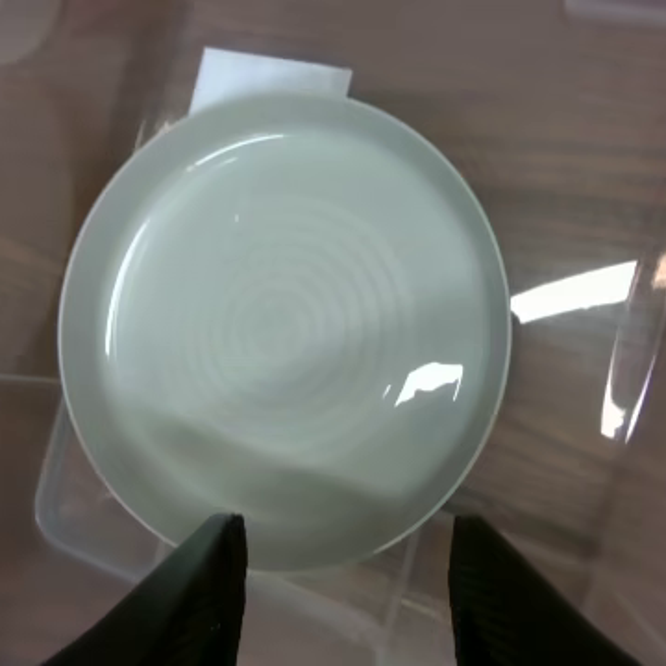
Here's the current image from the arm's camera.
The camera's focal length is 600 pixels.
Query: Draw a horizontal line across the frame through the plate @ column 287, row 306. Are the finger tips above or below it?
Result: Below.
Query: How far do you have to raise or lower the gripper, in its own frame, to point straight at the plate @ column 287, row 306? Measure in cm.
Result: 2.3 cm down.
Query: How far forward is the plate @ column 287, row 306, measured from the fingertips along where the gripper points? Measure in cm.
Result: 15.8 cm.
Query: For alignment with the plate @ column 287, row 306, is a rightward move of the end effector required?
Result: No.
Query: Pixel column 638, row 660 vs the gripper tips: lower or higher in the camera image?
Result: Lower.
